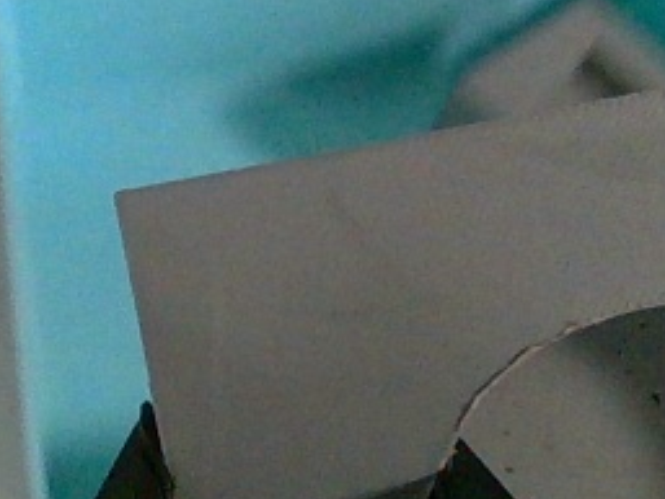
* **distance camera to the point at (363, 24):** 19.3 inches
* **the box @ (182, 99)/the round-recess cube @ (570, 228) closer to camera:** The round-recess cube
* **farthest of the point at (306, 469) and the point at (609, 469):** The point at (609, 469)
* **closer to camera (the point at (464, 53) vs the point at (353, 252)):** The point at (353, 252)
